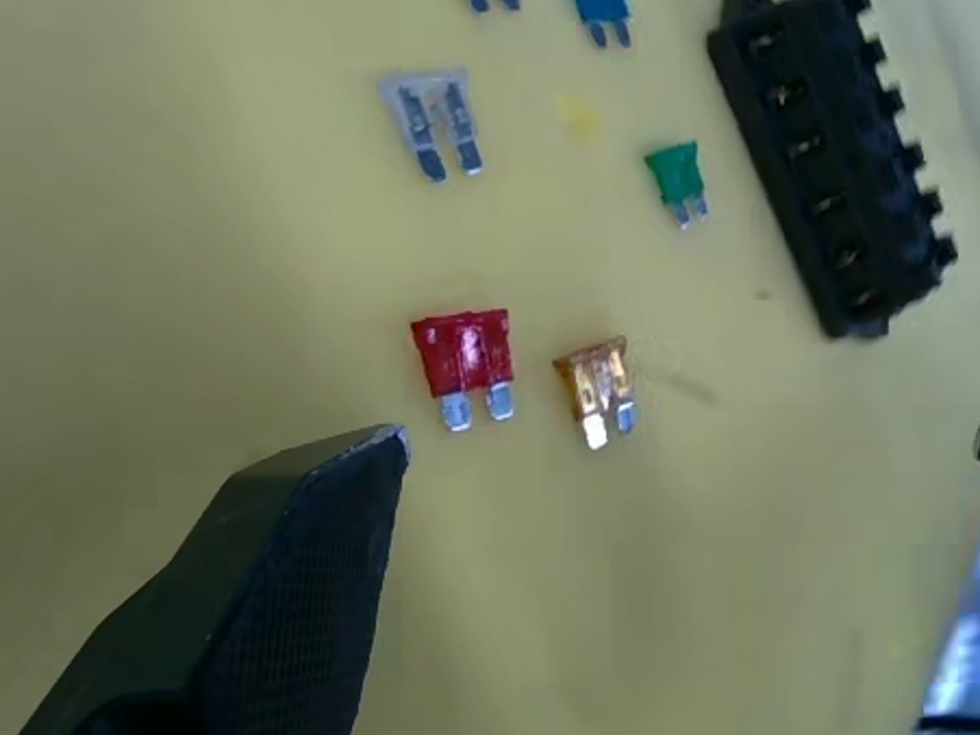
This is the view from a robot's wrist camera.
[request] Using top-left origin pixel coordinates, which of the red fuse located at (463, 346) or the green fuse located at (676, 164) has the maximum vertical coordinate?
[reply] The red fuse
[request] Considering only the red fuse located at (463, 346) and the green fuse located at (676, 164), is the green fuse located at (676, 164) in the background or the foreground?
[reply] The background
[request] Would the red fuse located at (463, 346) need a longer hook than the green fuse located at (676, 164) to pull it in to the camera?
[reply] No
[request] For a person facing the camera, which one is on their right, the red fuse located at (463, 346) or the green fuse located at (676, 164)?
[reply] The red fuse
[request] If the green fuse located at (676, 164) were moved slightly leftward in the frame, would it get farther from the red fuse located at (463, 346) in the image?
[reply] No
